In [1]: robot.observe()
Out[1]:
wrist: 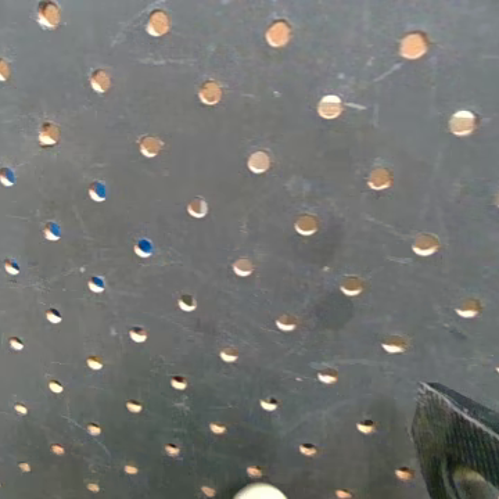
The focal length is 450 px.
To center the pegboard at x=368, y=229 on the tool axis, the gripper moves 4 cm to the right and 3 cm up.
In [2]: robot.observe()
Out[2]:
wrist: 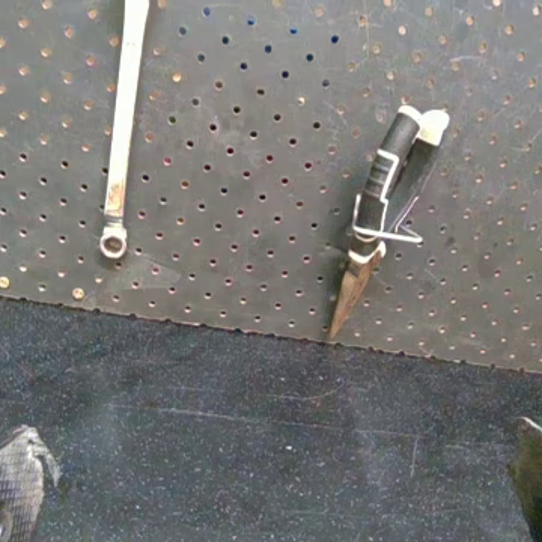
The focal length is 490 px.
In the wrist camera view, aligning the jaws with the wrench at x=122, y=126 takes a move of 11 cm to the left and 2 cm up.
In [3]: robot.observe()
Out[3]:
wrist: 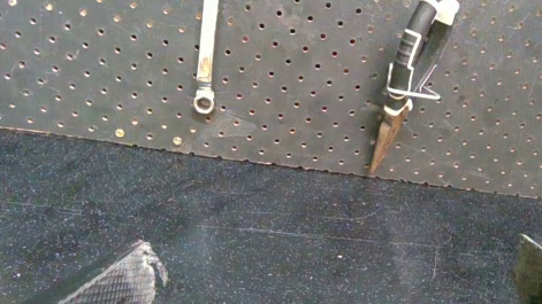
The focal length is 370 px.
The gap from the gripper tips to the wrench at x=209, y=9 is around 27 cm.
